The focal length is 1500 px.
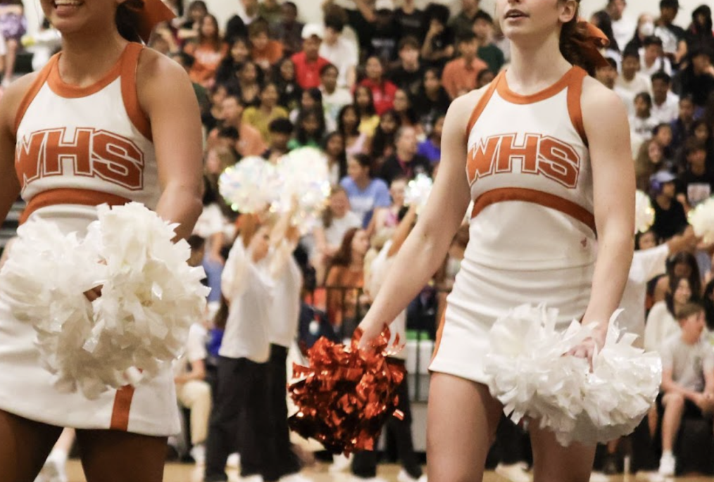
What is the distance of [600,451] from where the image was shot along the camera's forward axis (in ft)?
34.3

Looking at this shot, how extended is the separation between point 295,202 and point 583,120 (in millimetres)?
5256

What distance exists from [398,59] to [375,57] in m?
0.97

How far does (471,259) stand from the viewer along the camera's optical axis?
3.33 metres

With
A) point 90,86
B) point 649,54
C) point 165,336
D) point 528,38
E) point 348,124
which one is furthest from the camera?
point 649,54

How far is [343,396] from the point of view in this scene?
10.2 ft

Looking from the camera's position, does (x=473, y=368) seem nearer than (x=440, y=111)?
Yes

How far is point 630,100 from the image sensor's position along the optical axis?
15068mm

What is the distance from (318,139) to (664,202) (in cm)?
297

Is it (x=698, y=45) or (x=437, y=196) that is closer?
(x=437, y=196)

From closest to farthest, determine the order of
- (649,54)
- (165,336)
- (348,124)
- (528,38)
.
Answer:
(165,336) → (528,38) → (348,124) → (649,54)

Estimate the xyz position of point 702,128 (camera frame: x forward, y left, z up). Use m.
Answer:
(13.70, -3.10, 1.01)

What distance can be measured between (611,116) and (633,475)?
7577 millimetres

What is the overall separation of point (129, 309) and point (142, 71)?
2.05 ft

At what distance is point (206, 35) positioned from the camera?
47.1 feet

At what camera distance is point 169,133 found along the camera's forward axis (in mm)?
2639

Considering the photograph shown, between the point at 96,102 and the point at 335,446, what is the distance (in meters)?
0.89

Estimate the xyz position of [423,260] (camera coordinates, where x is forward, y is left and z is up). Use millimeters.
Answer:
(3372, -148, -44)

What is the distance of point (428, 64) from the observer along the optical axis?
15.0 meters

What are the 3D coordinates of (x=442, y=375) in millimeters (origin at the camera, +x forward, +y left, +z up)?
(3255, -185, -292)

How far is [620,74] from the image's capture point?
49.4 feet

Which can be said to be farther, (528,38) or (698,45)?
(698,45)

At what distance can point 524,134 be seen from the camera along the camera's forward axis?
10.6 ft
